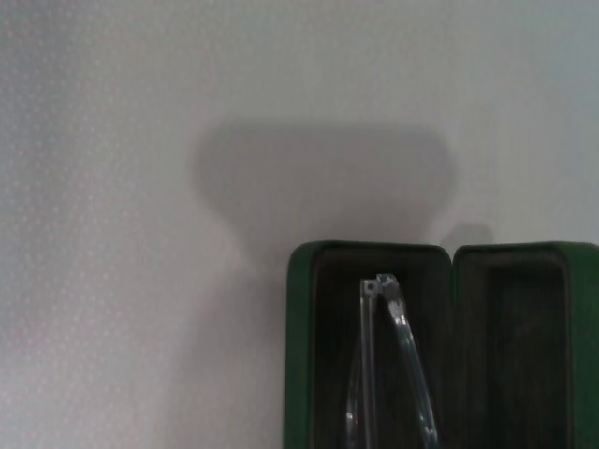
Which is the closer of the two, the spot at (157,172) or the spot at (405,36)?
the spot at (157,172)
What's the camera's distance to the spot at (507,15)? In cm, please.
about 24.4 cm
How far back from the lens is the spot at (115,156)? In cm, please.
about 17.5 cm
